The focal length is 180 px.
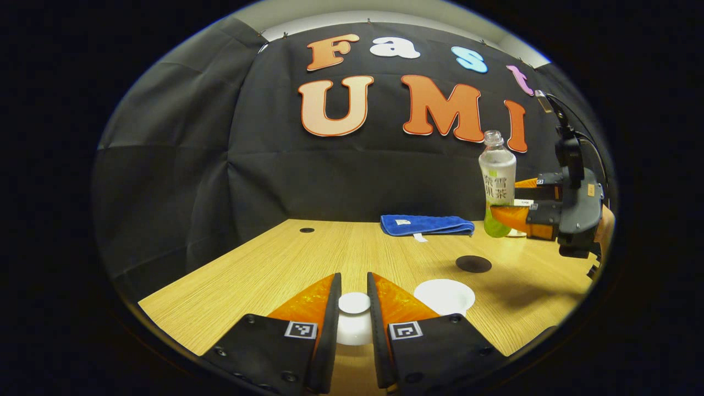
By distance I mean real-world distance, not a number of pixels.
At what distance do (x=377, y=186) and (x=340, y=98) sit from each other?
0.420 metres

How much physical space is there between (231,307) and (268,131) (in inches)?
26.70

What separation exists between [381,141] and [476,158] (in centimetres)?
39.0

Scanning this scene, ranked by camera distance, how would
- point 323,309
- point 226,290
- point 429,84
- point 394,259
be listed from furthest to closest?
1. point 429,84
2. point 394,259
3. point 226,290
4. point 323,309

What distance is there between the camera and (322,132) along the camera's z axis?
0.612 metres

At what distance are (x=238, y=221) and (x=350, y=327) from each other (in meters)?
0.735

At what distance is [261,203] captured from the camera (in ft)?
2.178

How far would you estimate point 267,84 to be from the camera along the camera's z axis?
0.535 meters

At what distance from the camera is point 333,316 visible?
0.080 m

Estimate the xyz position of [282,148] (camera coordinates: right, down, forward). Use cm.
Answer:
(-27.3, -24.0, 62.8)

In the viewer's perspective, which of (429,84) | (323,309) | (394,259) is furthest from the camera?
(429,84)

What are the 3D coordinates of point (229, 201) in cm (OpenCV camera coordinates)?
(-49.7, -0.1, 58.7)

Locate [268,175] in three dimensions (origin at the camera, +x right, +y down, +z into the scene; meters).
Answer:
(-0.336, -0.121, 0.644)

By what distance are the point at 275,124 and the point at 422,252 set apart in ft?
2.407

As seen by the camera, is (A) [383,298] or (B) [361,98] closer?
(A) [383,298]

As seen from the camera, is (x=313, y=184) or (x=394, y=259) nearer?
(x=394, y=259)

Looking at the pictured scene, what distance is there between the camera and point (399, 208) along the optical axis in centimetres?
67.4

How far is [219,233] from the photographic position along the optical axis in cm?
52.5

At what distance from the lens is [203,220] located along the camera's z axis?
0.450 metres

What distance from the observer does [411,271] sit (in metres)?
0.339

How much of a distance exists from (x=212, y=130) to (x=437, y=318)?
2.498 feet

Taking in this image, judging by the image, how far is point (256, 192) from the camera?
643mm

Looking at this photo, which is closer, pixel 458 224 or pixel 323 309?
pixel 323 309
